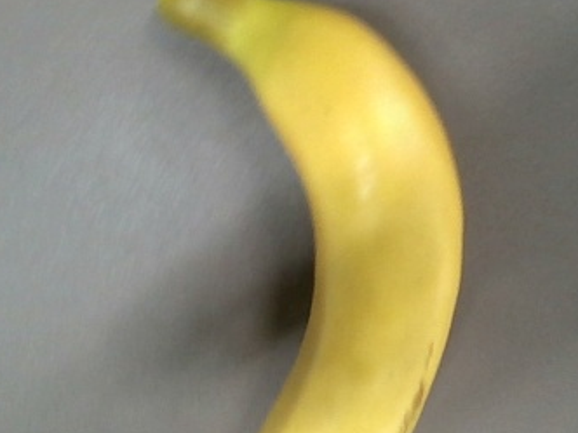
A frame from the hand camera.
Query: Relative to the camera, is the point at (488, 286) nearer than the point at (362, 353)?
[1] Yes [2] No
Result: 2
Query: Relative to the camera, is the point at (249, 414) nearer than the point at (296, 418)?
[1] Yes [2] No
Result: 2
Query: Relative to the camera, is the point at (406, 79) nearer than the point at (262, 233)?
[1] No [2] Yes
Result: 2
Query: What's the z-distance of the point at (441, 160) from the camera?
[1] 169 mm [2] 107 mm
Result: 1
